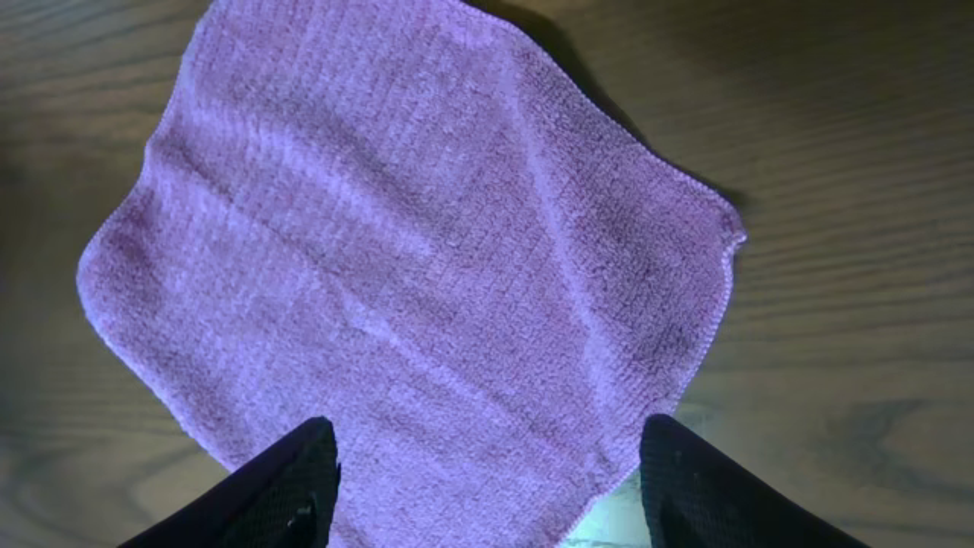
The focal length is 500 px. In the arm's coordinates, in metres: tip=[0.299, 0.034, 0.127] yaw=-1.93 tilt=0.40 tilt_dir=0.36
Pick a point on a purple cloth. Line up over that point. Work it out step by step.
Purple cloth: at (404, 256)
Going straight down, the gripper lands at: (565, 310)
Gap right in the picture ≈ -0.080 m
Gap up in the picture ≈ 0.022 m
Picture right, in the arm's axes = (cos(yaw), sin(yaw)) = (cos(-1.93), sin(-1.93)) = (-0.352, -0.936)
Picture up, in the arm's axes = (-sin(yaw), cos(yaw)) = (0.936, -0.352)
Move = gap right × picture right + gap up × picture up = -0.080 × (-0.352, -0.936) + 0.022 × (0.936, -0.352) = (0.049, 0.067) m
Target = tip + move = (0.299, 0.034) + (0.049, 0.067) = (0.348, 0.101) m
Distance to move = √(0.049² + 0.067²) = 0.083 m
Lined up already (within 0.02 m)? 0.083 ≥ 0.02, so no
